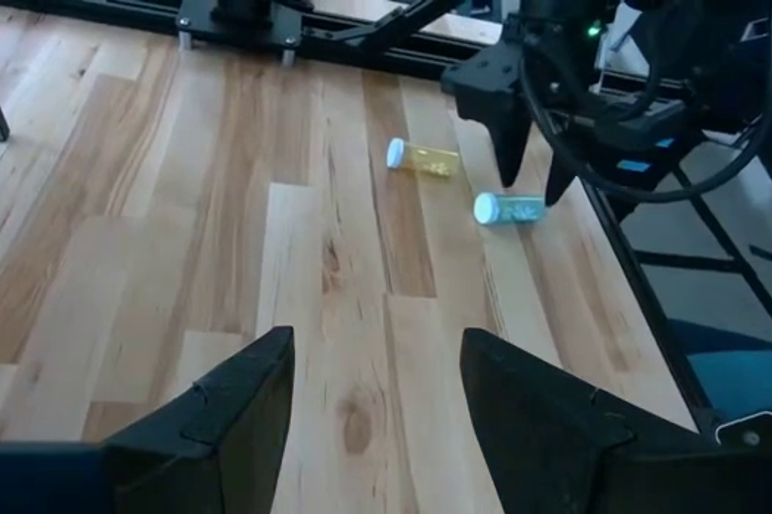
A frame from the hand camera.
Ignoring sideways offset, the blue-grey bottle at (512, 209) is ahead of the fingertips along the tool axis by 31 cm.
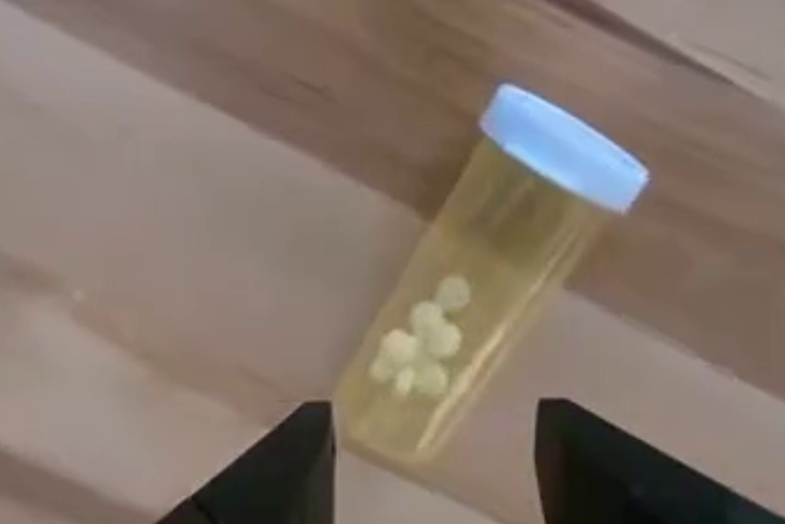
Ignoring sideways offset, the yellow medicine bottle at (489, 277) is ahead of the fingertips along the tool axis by 4 cm.
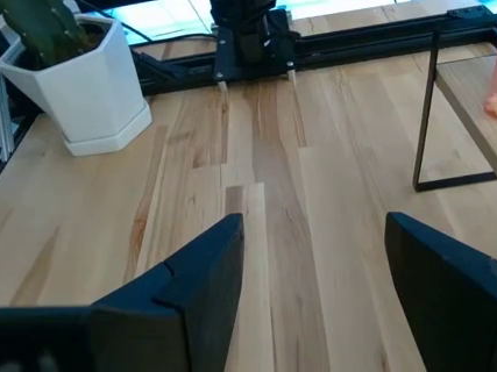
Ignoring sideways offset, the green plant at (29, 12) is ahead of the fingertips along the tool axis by 32 cm.
